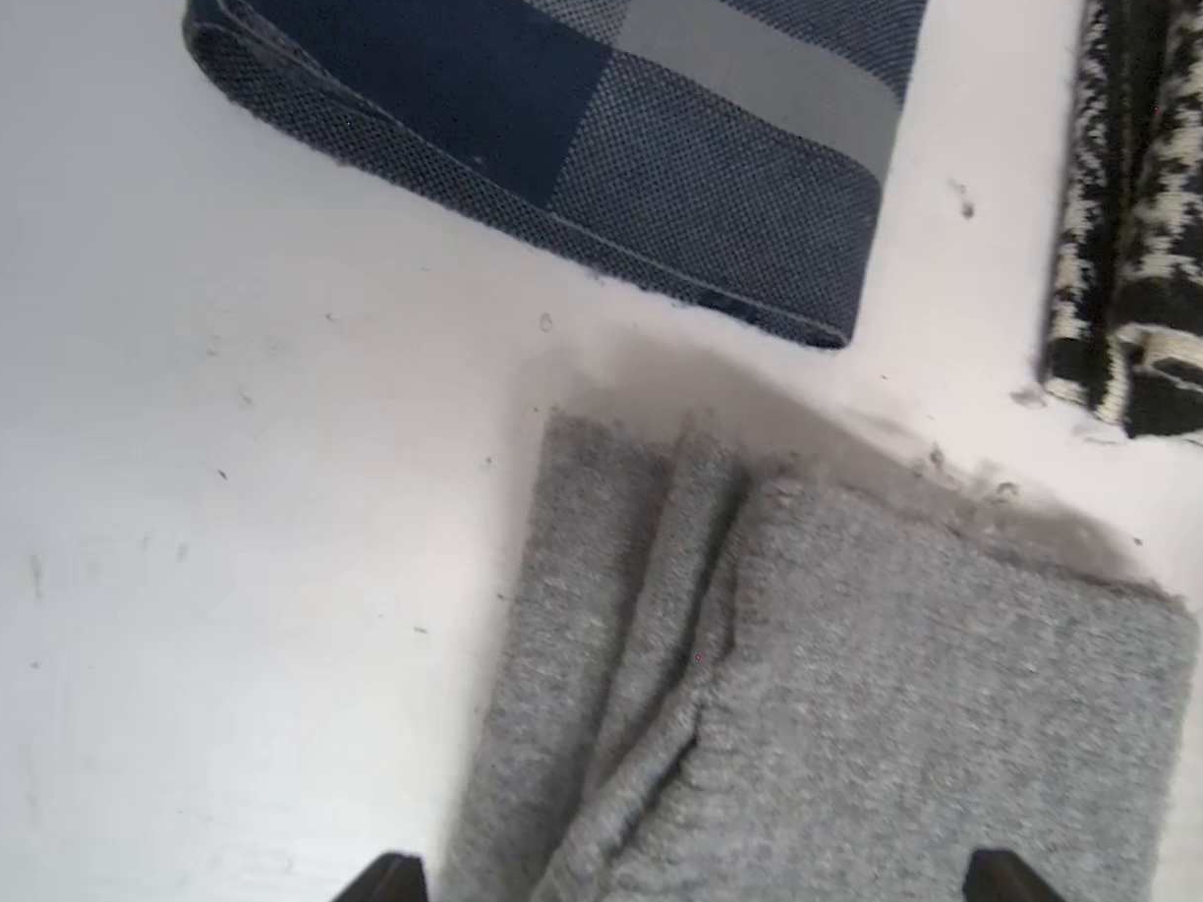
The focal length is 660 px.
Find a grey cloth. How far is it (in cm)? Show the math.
Pixel: (877, 698)
Endpoints: (477, 753), (1144, 898)
Size in the image = sqrt((1144 - 477)^2 + (898 - 753)^2) = 683 px
Physical size ≈ 21.3 cm
Depth = focal length * physical size / size in the image = 660 * 21.3 / 683 = 20.6 cm
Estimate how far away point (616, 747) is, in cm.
17.9
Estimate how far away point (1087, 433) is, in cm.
27.5
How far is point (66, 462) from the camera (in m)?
0.182
